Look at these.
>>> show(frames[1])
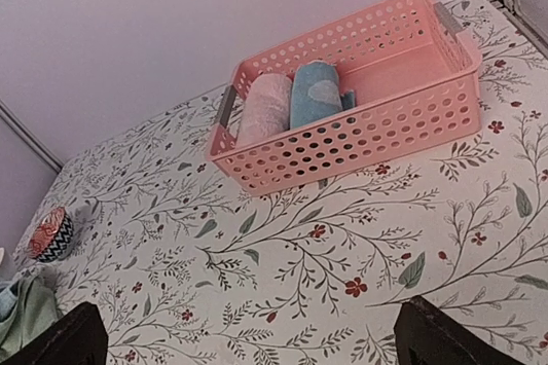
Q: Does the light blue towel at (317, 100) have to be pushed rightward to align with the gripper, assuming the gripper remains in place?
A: No
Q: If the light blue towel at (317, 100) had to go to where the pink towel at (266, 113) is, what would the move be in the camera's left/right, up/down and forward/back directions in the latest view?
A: Left by 5.5 cm, down by 1.3 cm and forward by 2.6 cm
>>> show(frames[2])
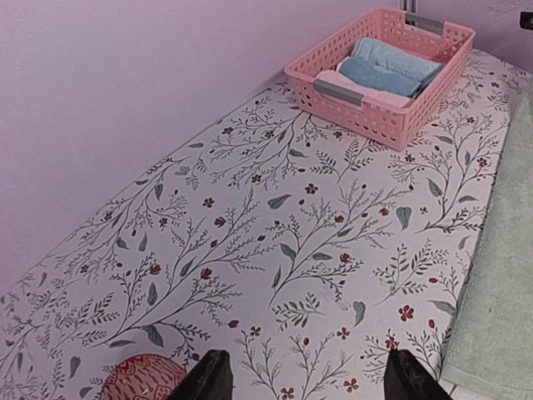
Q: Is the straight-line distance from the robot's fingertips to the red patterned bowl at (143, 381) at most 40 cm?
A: Yes
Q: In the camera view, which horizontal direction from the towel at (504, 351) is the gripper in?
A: Left
